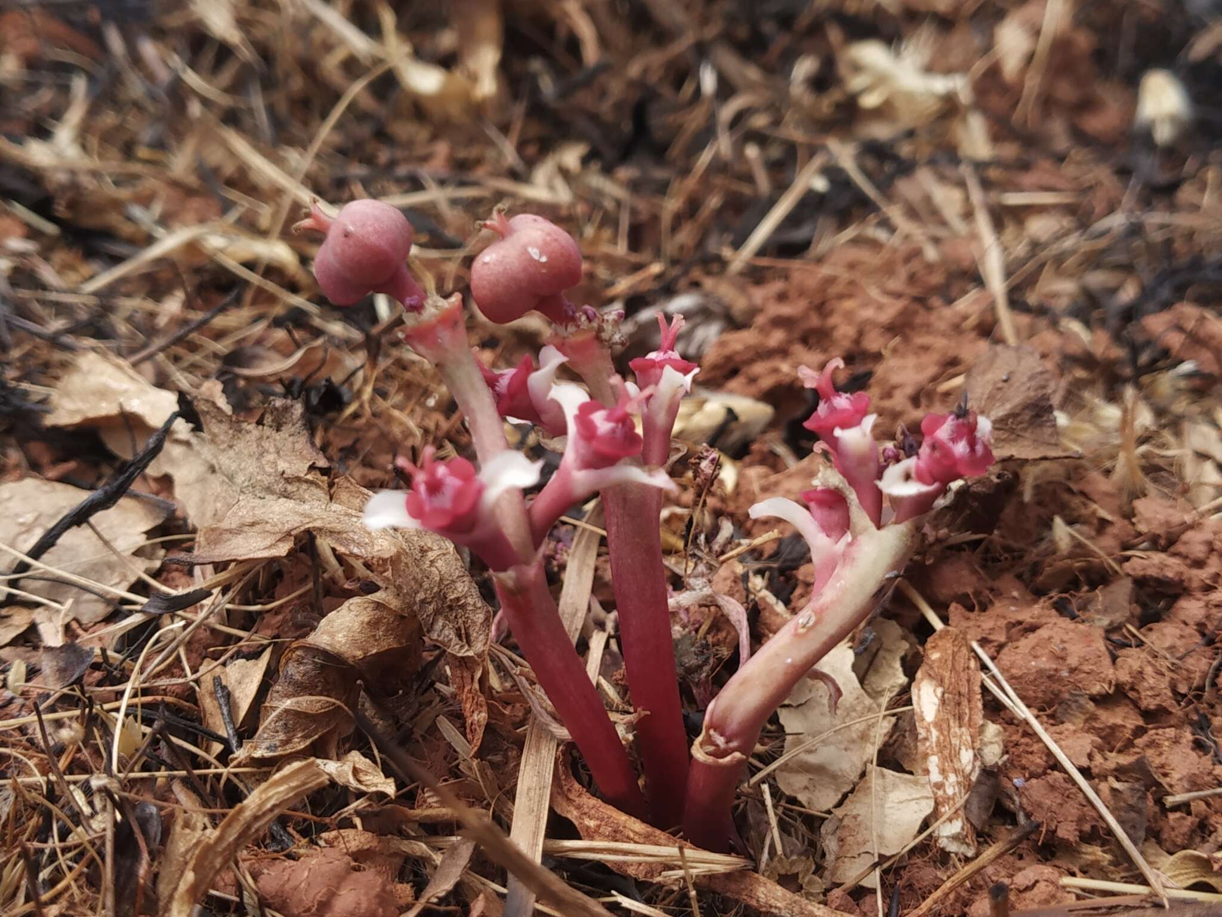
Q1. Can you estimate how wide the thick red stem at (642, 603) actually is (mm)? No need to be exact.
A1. 7 mm

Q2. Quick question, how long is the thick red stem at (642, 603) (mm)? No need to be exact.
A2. 63 mm

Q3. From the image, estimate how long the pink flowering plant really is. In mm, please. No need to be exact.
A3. 87 mm

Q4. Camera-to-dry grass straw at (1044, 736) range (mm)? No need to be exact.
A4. 167 mm

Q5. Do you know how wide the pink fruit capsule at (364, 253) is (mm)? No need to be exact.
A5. 13 mm

